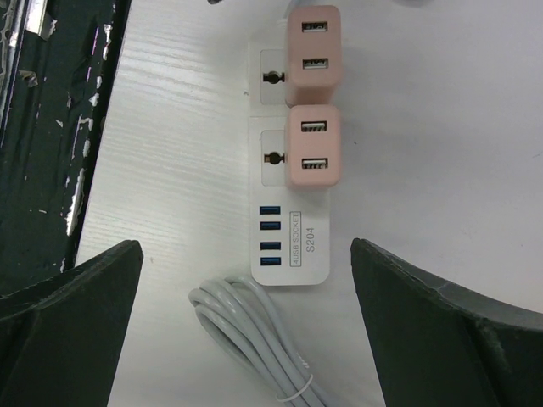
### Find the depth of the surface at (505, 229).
0.265 meters

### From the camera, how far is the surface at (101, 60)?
0.245 meters

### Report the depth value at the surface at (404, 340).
0.101 meters

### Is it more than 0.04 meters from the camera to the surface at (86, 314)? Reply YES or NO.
YES

